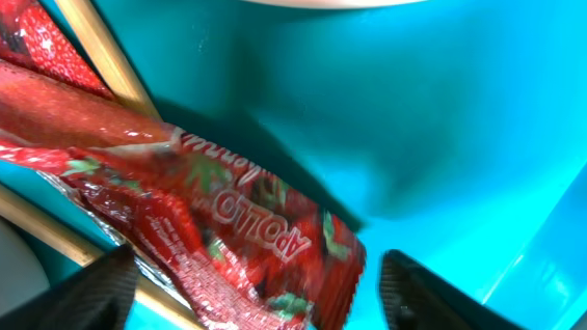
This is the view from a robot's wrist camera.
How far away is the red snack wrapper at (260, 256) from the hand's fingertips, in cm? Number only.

1.1

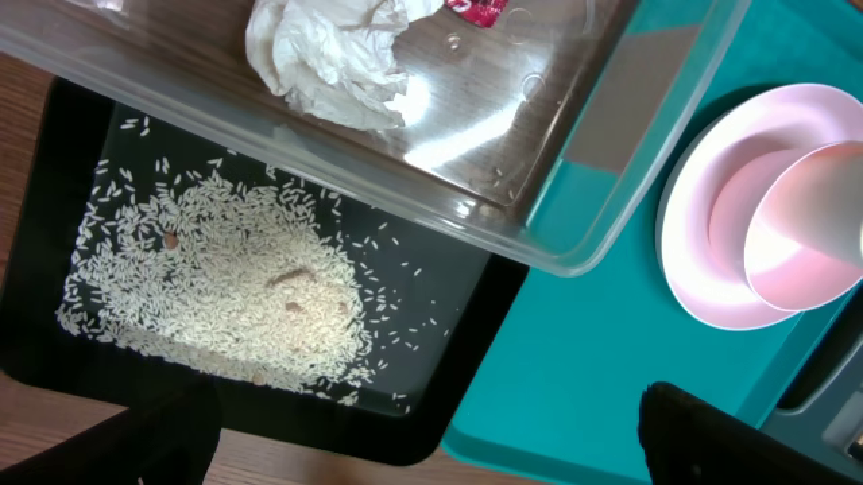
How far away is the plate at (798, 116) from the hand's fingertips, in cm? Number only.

35.7

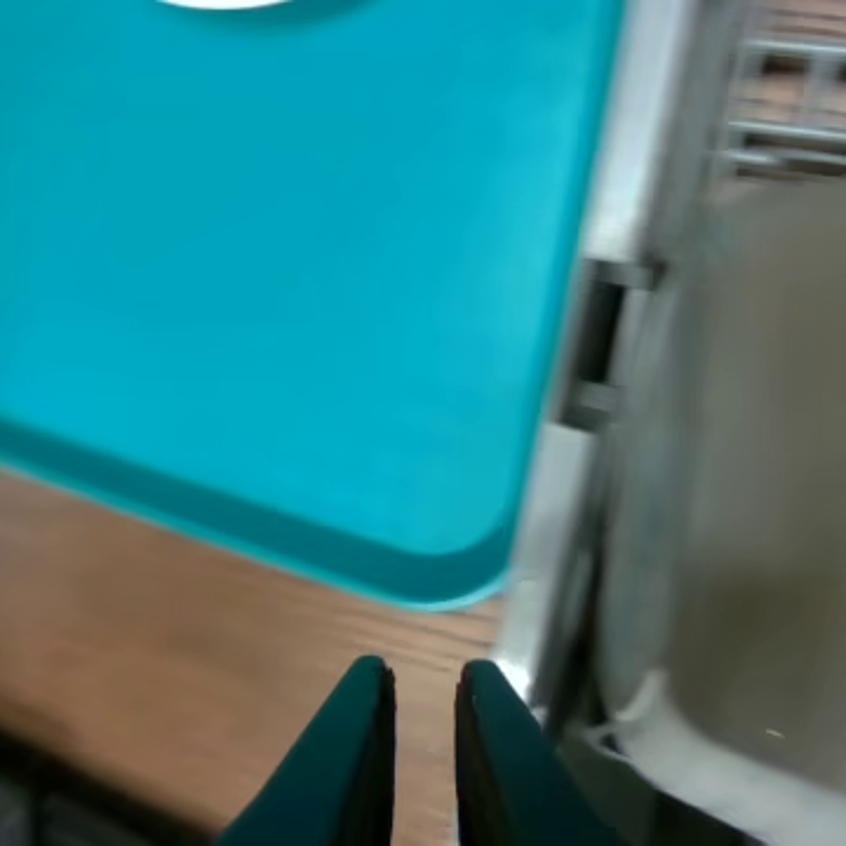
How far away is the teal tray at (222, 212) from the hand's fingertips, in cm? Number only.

21.6

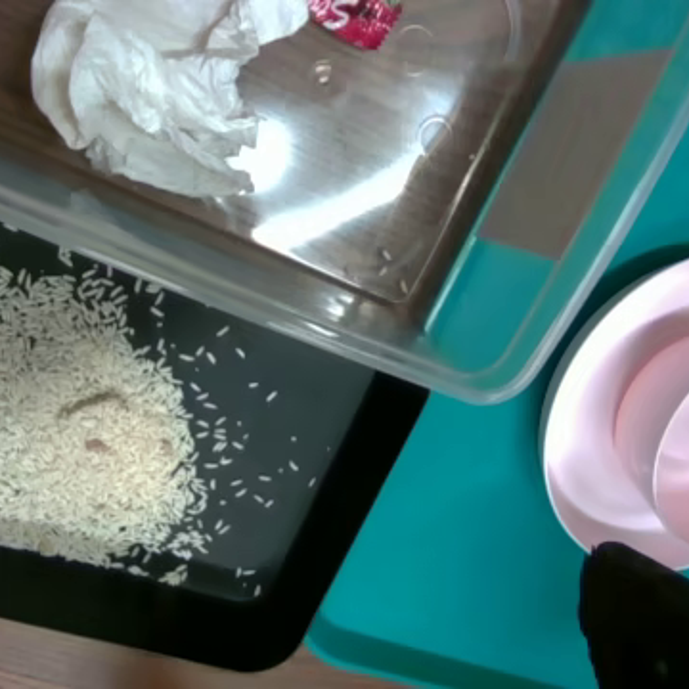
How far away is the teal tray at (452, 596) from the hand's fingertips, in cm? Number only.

30.9

